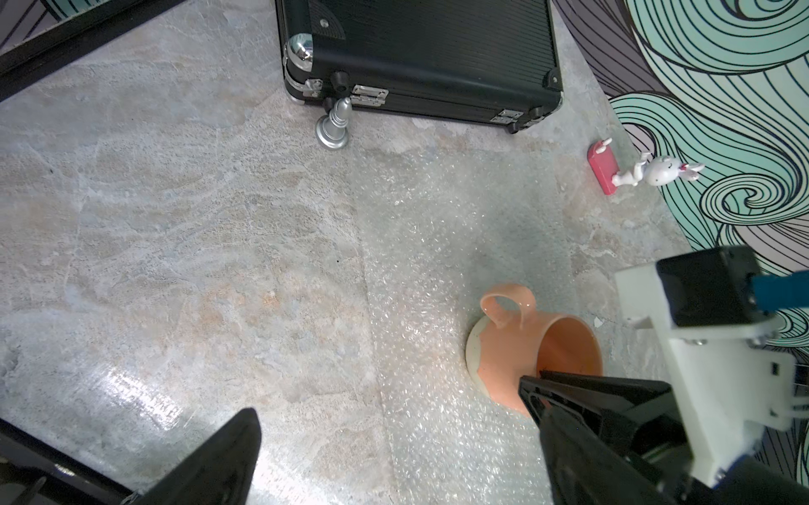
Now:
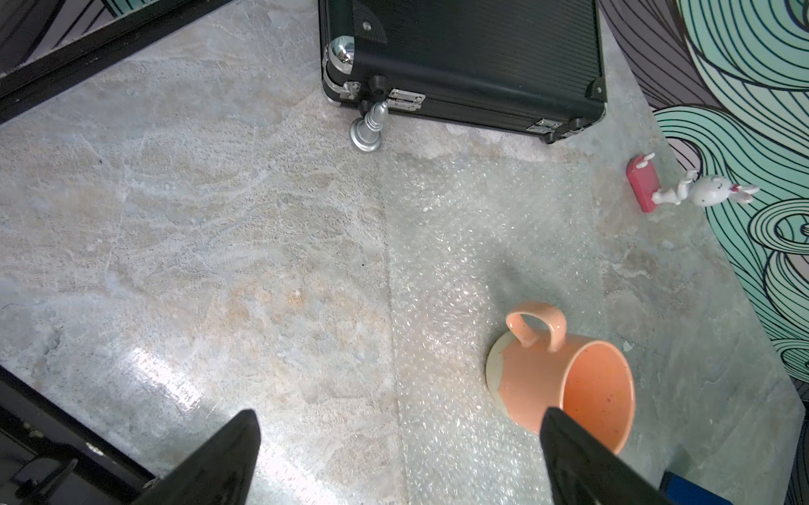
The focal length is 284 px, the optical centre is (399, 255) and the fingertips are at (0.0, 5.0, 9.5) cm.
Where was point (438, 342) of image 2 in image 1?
[418, 331]
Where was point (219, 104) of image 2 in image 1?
[177, 107]
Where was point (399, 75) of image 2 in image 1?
[360, 71]
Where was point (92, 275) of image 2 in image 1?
[50, 289]
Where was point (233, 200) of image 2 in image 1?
[198, 204]
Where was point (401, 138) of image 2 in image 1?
[368, 134]
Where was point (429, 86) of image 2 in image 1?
[391, 81]
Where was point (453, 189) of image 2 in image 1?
[423, 181]
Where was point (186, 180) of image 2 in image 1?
[147, 186]
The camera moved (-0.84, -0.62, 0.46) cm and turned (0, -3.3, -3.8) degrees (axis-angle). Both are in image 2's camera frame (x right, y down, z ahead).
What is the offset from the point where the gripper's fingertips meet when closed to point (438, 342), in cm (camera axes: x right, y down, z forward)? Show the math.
Match in image 1: (418, 331)
Lens distortion: small, but non-square pixels can throw off triangulation
Depth ≈ 27.6 cm
Right of the camera ≈ 3.8 cm
Down from the camera ≈ 7.9 cm
From the fingertips = (right, down, depth) - fingertips = (3.8, 7.9, 27.6) - (0.0, 5.0, 9.5) = (3.8, 2.9, 18.1) cm
Between the fingers? no
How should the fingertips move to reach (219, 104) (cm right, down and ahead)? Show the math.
Match in image 1: (177, 107)
Lens distortion: small
Corrected for the turn = (177, 107) rotated by (0, 3.3, 3.8) degrees = (212, 100)
Disparity in x = 212 - 219 = -7 px, too small to triangulate
Depth ≈ 22.6 cm
Right of the camera ≈ -14.4 cm
Down from the camera ≈ -11.4 cm
From the fingertips = (right, down, depth) - fingertips = (-14.4, -11.4, 22.6) - (0.0, 5.0, 9.5) = (-14.4, -16.4, 13.1) cm
Between the fingers? no
